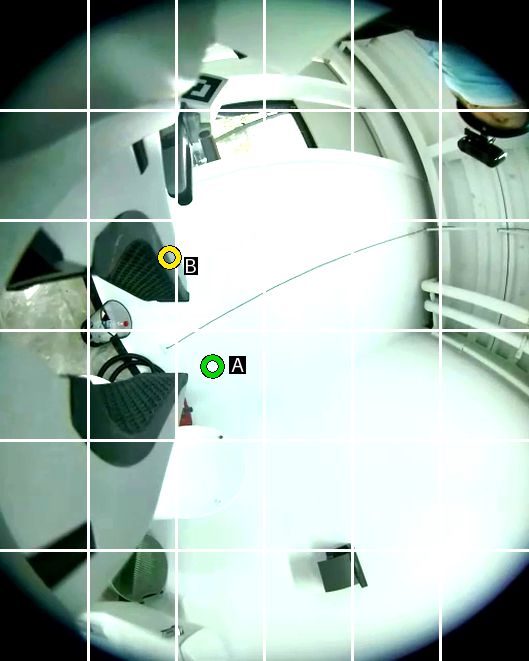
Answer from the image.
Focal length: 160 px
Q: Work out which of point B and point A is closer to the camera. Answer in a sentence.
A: Between point B and point A, the one more in the foreground is point B.
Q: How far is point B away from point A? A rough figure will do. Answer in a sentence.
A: The distance from point B to point A is 1.07 m.
